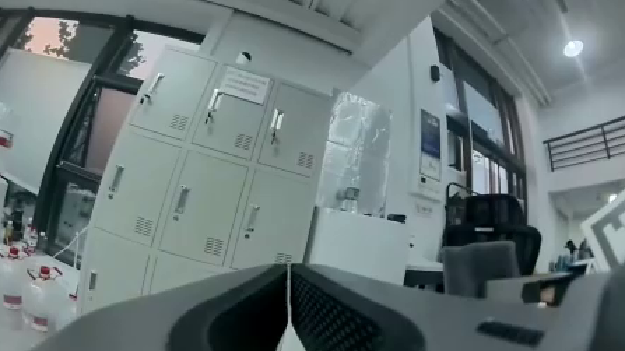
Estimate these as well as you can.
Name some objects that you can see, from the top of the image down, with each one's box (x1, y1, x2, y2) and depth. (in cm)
grey metal locker: [130, 49, 215, 140]; 84.5 cm
grey metal locker: [259, 84, 330, 176]; 96.1 cm
grey metal locker: [193, 89, 266, 159]; 89.9 cm
framed wall poster: [419, 109, 440, 182]; 185.0 cm
grey metal locker: [94, 129, 180, 246]; 75.8 cm
grey metal locker: [159, 151, 247, 266]; 81.2 cm
grey metal locker: [232, 171, 315, 268]; 87.5 cm
grey metal locker: [80, 228, 148, 313]; 65.1 cm
white cabinet: [145, 253, 224, 294]; 70.9 cm

